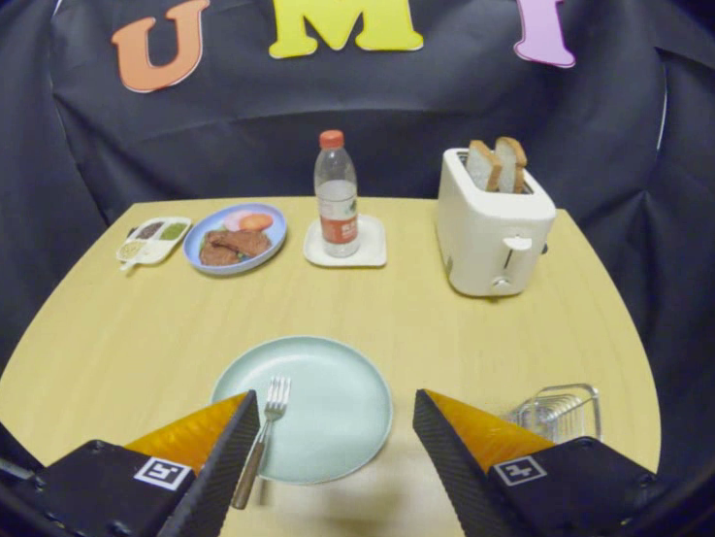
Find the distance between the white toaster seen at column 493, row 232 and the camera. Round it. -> About 35 cm
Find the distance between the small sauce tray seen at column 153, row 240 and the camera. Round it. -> About 55 cm
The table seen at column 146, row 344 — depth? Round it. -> About 37 cm
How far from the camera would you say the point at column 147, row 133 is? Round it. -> About 64 cm
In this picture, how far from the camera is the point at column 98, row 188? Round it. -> About 75 cm
